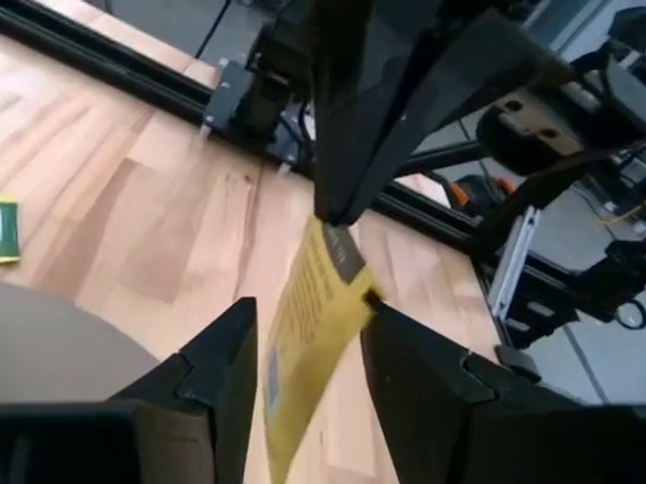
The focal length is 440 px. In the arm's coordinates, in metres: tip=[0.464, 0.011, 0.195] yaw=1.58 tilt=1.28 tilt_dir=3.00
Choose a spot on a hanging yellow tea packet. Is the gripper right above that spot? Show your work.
Hanging yellow tea packet: at (311, 323)
Where the gripper would land: (290, 348)
Gap right in the image ≈ 0.005 m
Gap up in the image ≈ 0.008 m
Image right, in the arm's axes = (cos(yaw), sin(yaw)) = (cos(1.58), sin(1.58)) = (-0.009, 1.000)
Image up, in the arm's axes = (-sin(yaw), cos(yaw)) = (-1.000, -0.009)
Move = gap right * image right + gap up * image up = 0.005 * (-0.009, 1.000) + 0.008 * (-1.000, -0.009) = (-0.008, 0.005) m
Goal = tip + move = (0.464, 0.011) + (-0.008, 0.005) = (0.456, 0.016) m
Length of the move = sqrt((-0.008)^2 + 0.005^2) = 0.009 m
Lined up (within 0.02 m)? 0.009 < 0.02, so yes
